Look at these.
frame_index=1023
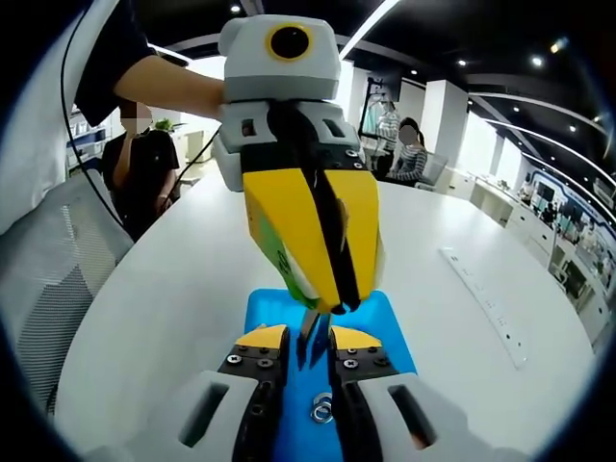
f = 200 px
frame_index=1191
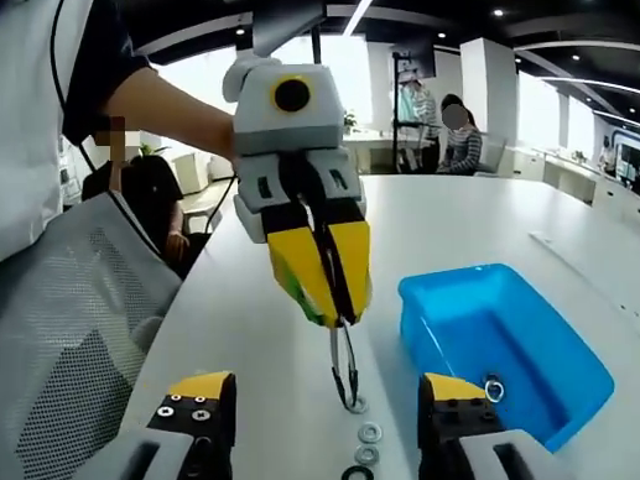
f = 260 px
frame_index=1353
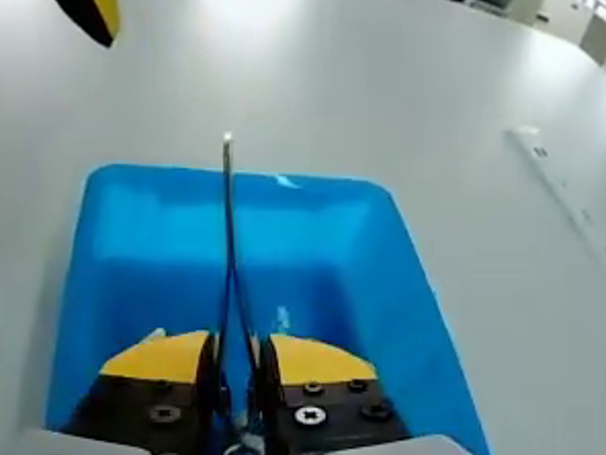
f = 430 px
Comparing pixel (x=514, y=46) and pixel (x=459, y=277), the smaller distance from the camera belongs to pixel (x=459, y=277).
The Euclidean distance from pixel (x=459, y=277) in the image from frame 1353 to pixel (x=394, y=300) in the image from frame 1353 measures 8.6 cm.
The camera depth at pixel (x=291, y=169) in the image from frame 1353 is 26.1 cm.
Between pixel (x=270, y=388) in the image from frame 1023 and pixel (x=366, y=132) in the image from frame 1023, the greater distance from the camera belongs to pixel (x=366, y=132) in the image from frame 1023.
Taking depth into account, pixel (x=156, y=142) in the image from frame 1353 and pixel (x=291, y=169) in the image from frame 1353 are 8.3 cm apart.
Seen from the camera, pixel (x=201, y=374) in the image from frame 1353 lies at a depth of 9.5 cm.
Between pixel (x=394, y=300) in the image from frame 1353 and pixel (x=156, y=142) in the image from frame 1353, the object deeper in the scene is pixel (x=156, y=142) in the image from frame 1353.
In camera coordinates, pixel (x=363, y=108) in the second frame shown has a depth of 372.6 cm.
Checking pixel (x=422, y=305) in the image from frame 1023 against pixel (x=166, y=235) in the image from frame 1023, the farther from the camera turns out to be pixel (x=166, y=235) in the image from frame 1023.
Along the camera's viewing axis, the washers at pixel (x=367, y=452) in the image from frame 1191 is 12.1 cm out.
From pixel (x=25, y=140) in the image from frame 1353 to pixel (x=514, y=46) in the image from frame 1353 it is 71.7 cm.
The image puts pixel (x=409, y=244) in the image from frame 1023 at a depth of 36.2 cm.
